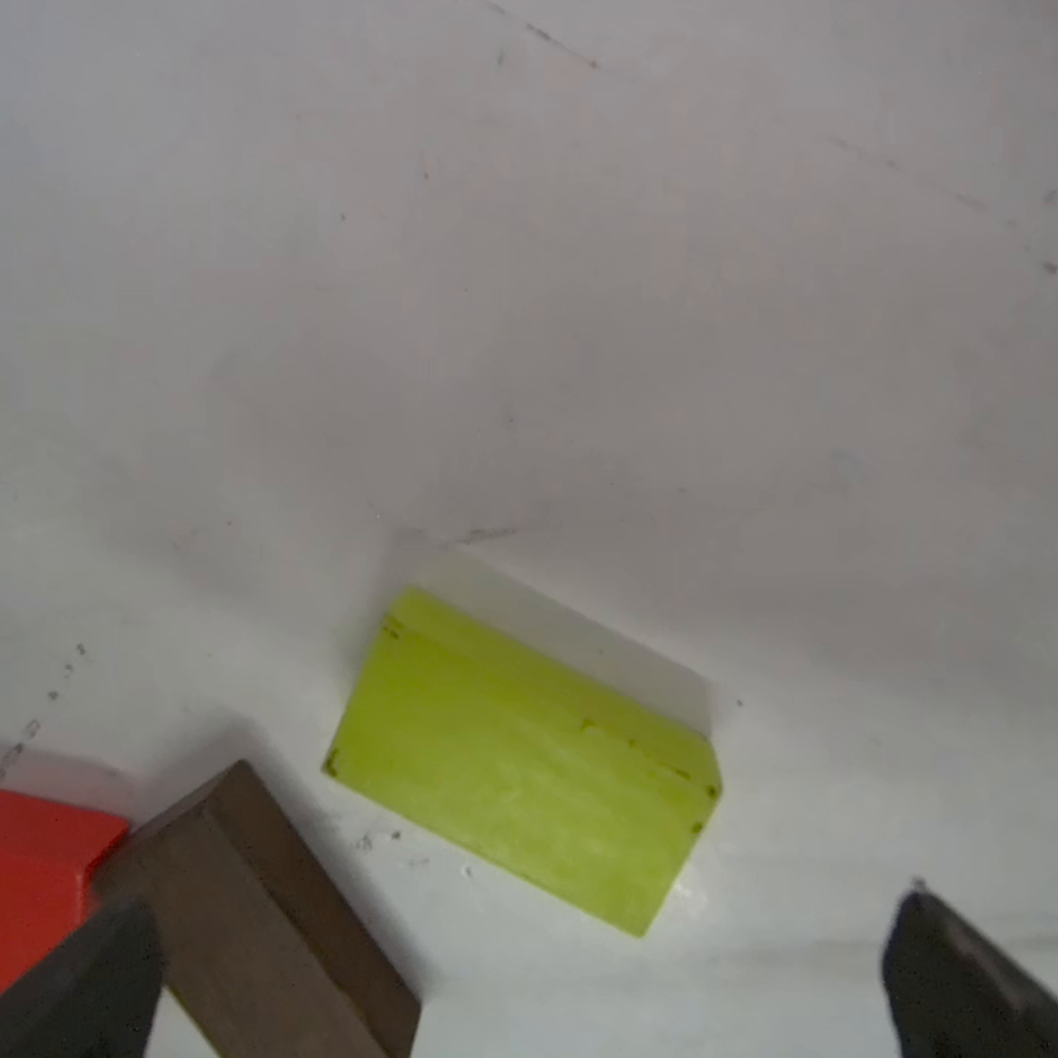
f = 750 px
### Measure the lime-green block @ 523,768 for me, longest side.
(A) 0.03 m
(B) 0.06 m
(C) 0.04 m
(B)

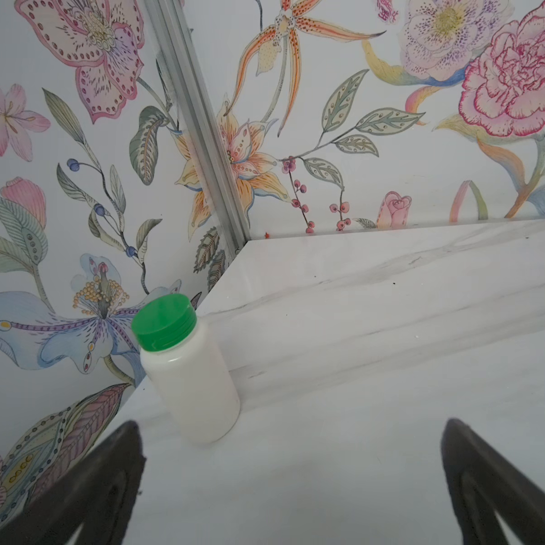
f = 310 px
### Measure the green-capped white bottle @ 186,377 for me, longest side.
(A) 0.20 m
(B) 0.11 m
(C) 0.06 m
(D) 0.37 m
(B)

